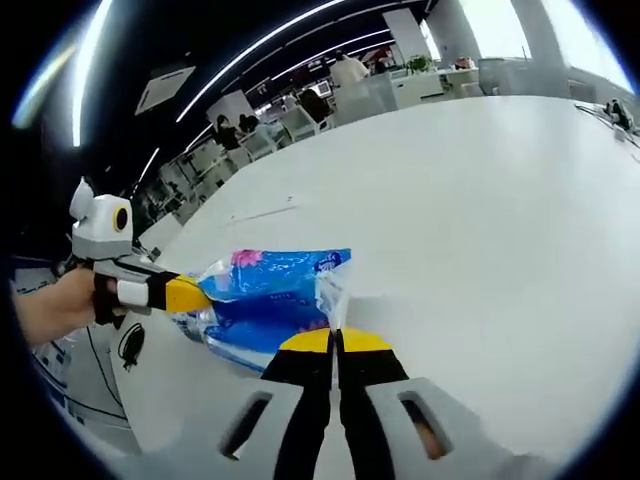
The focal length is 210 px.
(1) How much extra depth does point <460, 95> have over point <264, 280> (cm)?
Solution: 184.1 centimeters
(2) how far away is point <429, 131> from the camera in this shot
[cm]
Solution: 42.0 centimeters
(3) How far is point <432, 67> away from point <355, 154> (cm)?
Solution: 318.0 centimeters
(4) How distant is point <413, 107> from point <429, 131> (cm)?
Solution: 34.6 centimeters
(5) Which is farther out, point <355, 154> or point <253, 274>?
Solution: Point <355, 154>
